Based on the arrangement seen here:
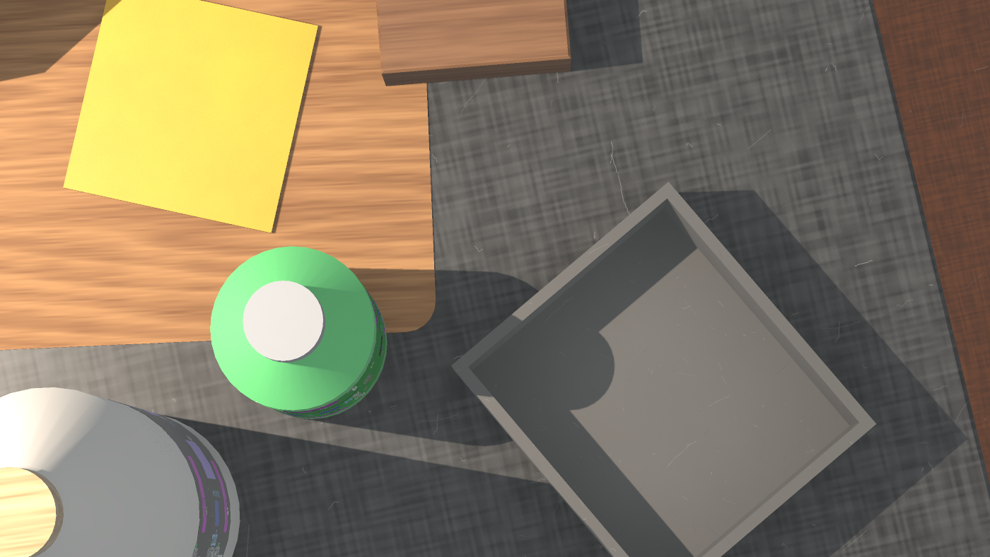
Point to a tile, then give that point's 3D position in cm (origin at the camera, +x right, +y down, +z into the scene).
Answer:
(191, 109), at (-12.7, -7.1, 133.1)

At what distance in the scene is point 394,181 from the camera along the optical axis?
1.330m

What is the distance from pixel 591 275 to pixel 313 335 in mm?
180

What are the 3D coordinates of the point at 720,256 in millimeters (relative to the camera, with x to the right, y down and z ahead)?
(91, -9, 1282)

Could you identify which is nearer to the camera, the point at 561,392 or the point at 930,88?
the point at 561,392

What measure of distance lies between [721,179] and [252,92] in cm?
20.0

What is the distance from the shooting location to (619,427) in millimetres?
1318

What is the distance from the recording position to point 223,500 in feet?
4.115

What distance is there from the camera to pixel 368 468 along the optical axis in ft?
4.334

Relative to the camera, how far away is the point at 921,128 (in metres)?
2.104

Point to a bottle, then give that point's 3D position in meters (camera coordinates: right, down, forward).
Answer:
(298, 333), at (-0.073, 0.020, 1.181)

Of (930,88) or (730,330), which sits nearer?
(730,330)

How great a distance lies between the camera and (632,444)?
4.322 feet

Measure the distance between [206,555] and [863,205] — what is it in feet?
1.047

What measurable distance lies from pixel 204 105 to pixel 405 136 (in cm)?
8.5

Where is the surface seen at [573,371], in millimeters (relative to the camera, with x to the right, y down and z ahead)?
(33, 39, 1320)

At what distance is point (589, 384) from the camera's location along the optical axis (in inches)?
51.95

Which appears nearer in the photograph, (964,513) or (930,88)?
(964,513)

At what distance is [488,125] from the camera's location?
4.369ft
